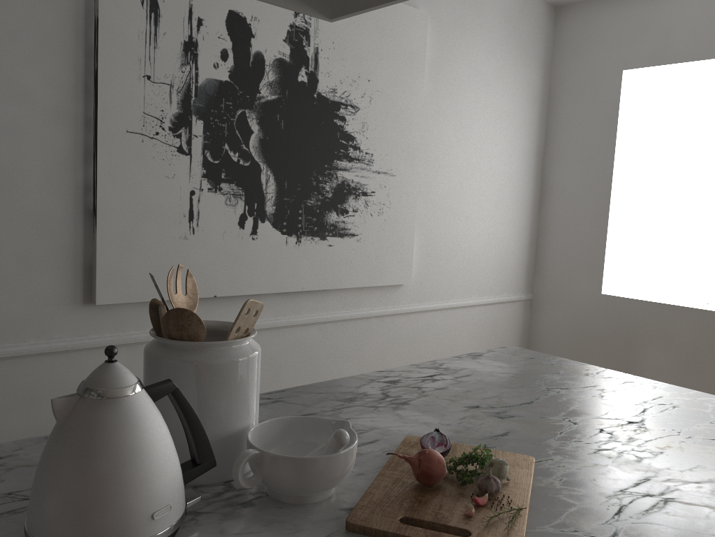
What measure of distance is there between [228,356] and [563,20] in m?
3.55

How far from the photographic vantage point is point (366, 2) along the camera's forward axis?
43.8 inches

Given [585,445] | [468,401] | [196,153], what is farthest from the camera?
[196,153]

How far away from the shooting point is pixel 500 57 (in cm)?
345

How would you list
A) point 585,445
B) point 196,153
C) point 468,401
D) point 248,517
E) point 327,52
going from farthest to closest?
point 327,52 > point 196,153 > point 468,401 > point 585,445 > point 248,517

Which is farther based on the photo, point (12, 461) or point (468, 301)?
point (468, 301)

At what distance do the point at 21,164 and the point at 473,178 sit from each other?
7.39 feet

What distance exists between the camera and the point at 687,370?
10.6ft

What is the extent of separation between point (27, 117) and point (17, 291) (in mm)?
548

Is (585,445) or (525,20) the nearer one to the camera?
(585,445)

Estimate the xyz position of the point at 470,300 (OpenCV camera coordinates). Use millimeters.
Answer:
(639, 180, 3510)

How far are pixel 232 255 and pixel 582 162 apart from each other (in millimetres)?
2265

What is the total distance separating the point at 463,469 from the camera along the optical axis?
3.08 ft

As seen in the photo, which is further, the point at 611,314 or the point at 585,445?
the point at 611,314

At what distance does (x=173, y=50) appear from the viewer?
218 cm

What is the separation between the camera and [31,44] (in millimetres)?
1917

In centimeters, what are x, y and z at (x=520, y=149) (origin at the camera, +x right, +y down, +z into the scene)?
(97, -71, 367)

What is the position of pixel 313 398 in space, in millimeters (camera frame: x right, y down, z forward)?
(-94, 273, 1306)

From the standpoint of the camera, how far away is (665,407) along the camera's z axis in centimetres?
137

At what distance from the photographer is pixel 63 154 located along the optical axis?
6.61 ft

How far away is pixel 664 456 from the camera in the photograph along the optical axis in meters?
1.09

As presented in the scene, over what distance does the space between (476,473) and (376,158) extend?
2083 mm

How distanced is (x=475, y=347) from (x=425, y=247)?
0.76 m
